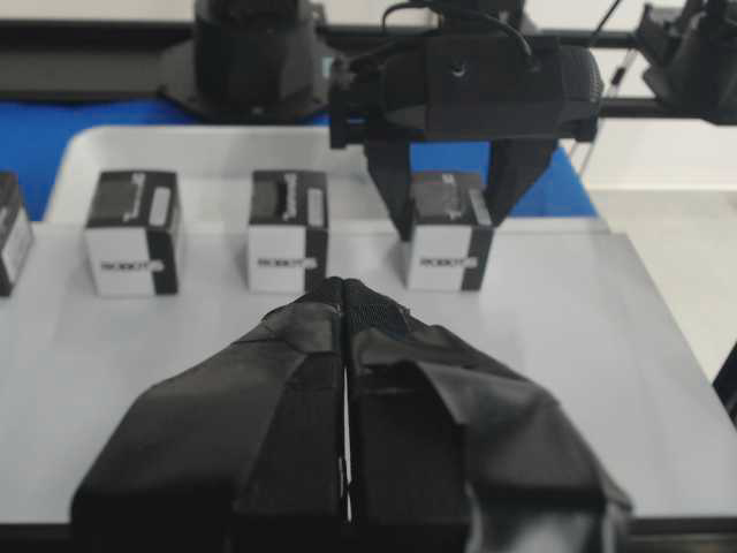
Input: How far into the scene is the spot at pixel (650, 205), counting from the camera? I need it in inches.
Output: 80.1 in
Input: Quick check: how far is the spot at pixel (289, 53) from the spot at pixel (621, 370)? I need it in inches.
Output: 17.7 in
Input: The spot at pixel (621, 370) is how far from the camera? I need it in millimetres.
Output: 432 mm
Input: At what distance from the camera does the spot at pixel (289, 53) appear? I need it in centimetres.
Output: 71.6 cm
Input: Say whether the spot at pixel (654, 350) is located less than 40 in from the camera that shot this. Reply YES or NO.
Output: YES
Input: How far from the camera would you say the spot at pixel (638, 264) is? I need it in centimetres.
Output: 50.4 cm
